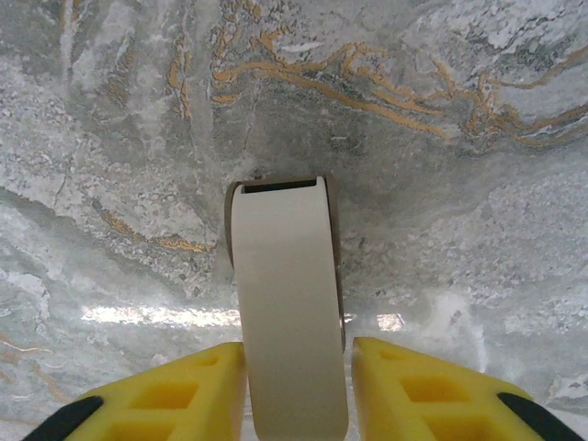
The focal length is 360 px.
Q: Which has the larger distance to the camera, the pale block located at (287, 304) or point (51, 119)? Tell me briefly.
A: Point (51, 119).
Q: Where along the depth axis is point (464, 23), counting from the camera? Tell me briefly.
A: Around 9.2cm.
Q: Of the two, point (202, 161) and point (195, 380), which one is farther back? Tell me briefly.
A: Point (202, 161), I'd say.
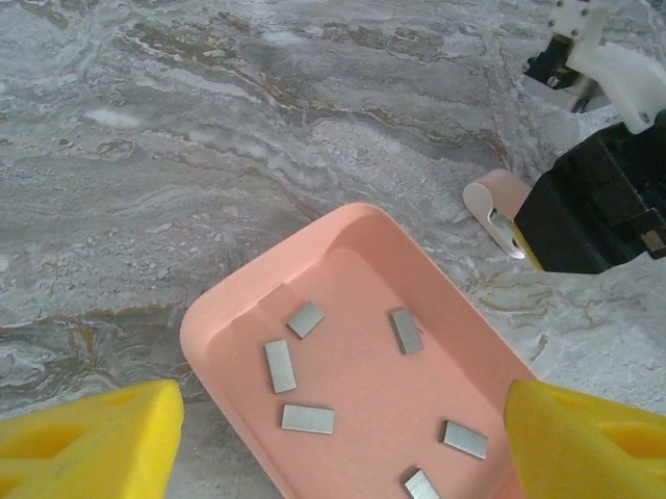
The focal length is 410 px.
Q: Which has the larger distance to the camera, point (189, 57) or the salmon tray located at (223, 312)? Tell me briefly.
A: Point (189, 57).
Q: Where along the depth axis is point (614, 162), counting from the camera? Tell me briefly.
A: Around 18.2cm.
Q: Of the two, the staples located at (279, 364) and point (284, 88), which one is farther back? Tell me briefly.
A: Point (284, 88), I'd say.
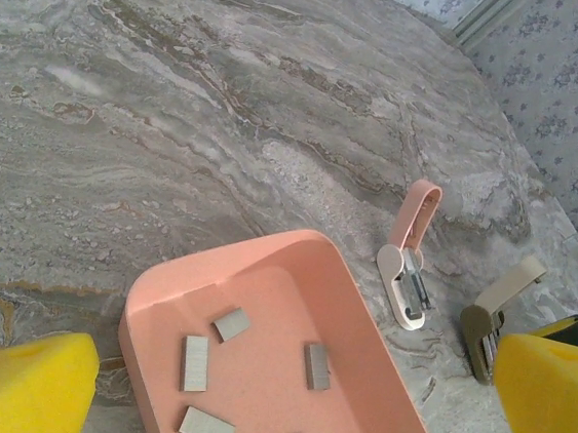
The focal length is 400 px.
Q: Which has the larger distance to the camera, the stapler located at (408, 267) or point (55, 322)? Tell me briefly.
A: The stapler located at (408, 267).
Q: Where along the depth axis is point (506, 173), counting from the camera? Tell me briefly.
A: Around 56.4cm.
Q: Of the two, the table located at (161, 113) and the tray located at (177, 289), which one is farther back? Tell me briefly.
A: The table, I'd say.
